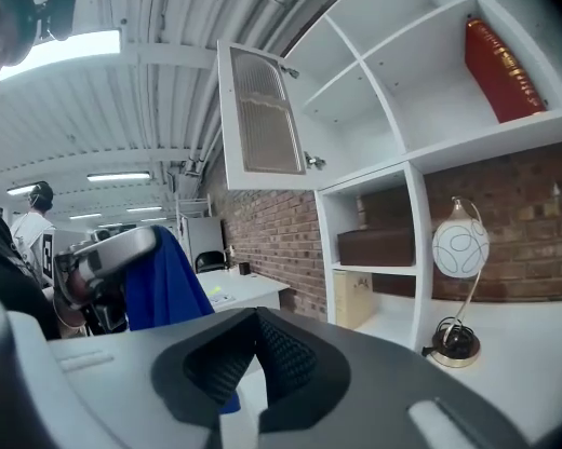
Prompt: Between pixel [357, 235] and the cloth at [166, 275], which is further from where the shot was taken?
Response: pixel [357, 235]

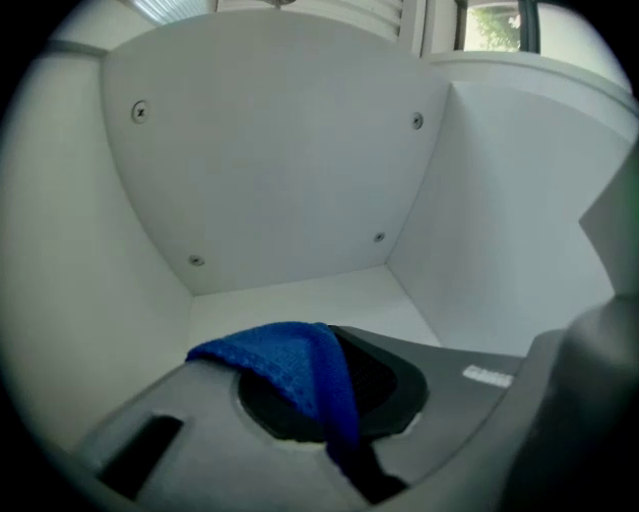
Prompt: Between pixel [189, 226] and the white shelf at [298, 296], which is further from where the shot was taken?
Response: white shelf at [298, 296]

